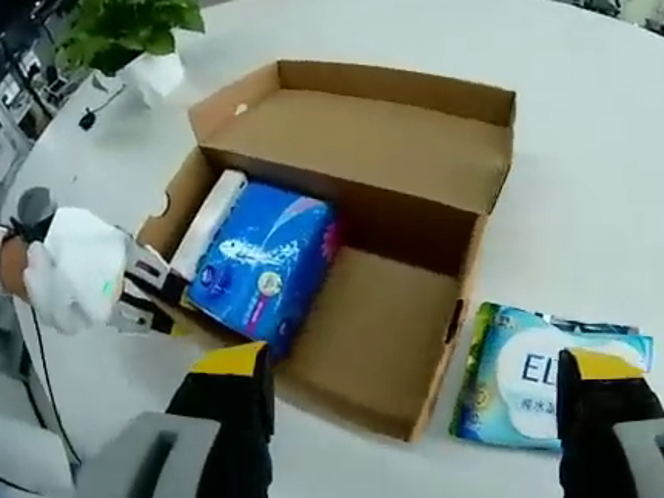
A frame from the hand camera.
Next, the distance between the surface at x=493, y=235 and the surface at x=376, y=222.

118 mm.

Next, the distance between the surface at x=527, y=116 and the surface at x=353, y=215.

274 mm.

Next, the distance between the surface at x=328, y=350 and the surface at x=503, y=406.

154 mm.

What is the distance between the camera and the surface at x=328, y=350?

279 mm.

